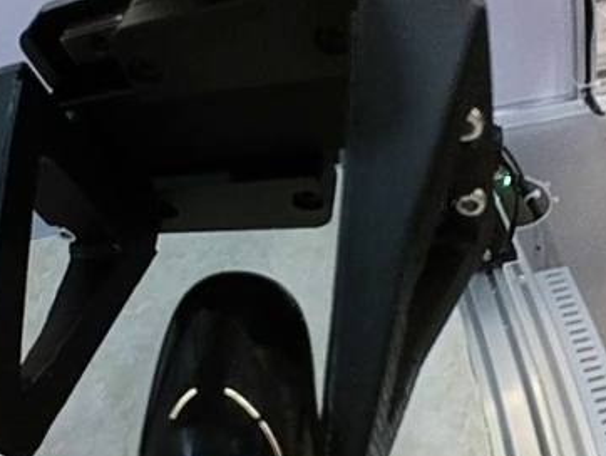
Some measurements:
what depth is the point at column 578, row 116 at
Answer in centimeters.

76.1 centimeters

Using depth, how far is the point at column 44, row 166 from the point at column 265, row 448? Answer in centimeters.

8.1 centimeters

Please tell me whether the point at column 513, row 222 or the point at column 91, row 200 is farther from the camera.

The point at column 513, row 222

Between the point at column 265, row 448 and the point at column 153, row 176, which is nearer the lens?

The point at column 265, row 448

I'm trying to figure out if the point at column 293, row 455 or the point at column 44, row 166 is closer to the camera. Which?

The point at column 293, row 455

Not the pixel distance, the real one: how far is the point at column 153, row 176 from the point at column 91, row 200? Answer in centimeters.

2.1 centimeters

